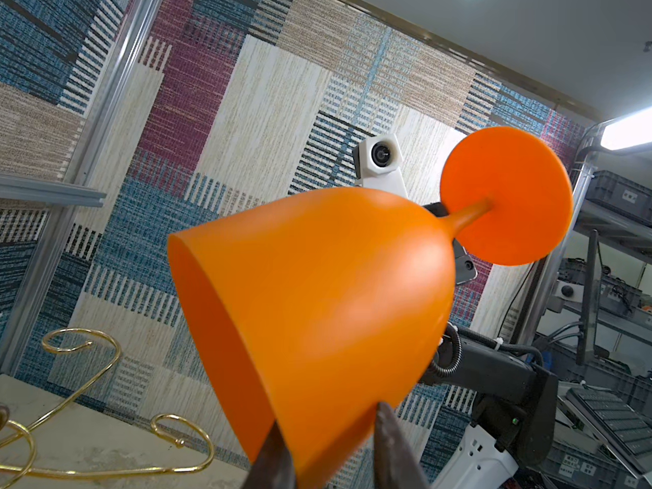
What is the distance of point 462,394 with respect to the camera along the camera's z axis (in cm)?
80.4

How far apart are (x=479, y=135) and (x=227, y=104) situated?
25.85 inches

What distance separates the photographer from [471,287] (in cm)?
78.4

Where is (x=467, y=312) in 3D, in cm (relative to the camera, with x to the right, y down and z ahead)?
(32.4, 14.5, 78.7)

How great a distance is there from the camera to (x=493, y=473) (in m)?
0.464

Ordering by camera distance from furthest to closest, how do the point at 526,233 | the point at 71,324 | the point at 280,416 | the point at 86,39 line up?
1. the point at 71,324
2. the point at 86,39
3. the point at 526,233
4. the point at 280,416

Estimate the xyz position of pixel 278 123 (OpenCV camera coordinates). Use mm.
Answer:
(-104, -248, 739)

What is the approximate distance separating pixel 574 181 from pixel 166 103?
922 millimetres

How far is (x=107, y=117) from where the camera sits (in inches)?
28.35

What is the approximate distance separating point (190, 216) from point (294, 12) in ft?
1.548

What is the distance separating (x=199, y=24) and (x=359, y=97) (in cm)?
37.5

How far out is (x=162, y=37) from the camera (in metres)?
0.727

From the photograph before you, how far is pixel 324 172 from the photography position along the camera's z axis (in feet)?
2.456

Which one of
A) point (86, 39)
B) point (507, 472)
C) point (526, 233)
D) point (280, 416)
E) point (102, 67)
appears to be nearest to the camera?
point (280, 416)

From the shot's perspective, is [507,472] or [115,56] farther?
[115,56]

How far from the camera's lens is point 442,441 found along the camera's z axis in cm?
81.3

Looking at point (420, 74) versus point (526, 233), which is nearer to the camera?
point (526, 233)

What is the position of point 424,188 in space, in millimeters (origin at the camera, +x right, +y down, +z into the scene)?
(222, -120, 760)

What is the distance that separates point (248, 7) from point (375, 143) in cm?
61.1

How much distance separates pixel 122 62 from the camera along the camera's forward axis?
709 millimetres

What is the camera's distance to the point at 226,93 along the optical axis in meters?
0.734

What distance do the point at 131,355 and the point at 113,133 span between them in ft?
1.477

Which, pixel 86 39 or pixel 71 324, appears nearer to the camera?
pixel 86 39
